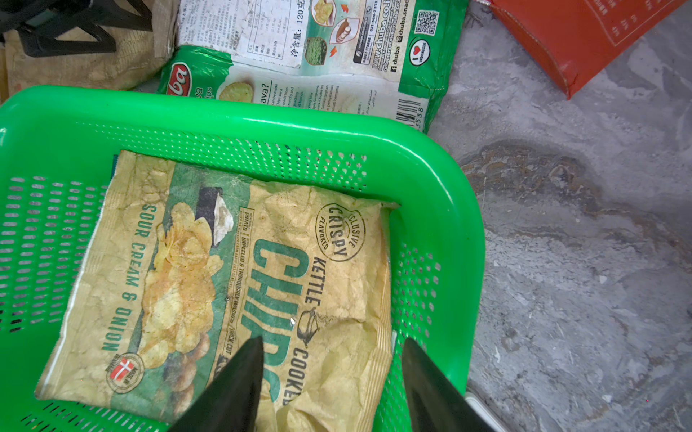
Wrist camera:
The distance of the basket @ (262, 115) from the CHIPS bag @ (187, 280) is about 15.7 cm.
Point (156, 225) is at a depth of 22.1 cm.
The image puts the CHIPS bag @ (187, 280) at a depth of 21.5 cm.
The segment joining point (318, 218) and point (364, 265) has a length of 5.0 cm.
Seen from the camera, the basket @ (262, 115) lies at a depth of 14.3 cm.
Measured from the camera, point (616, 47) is 18.2 cm away.
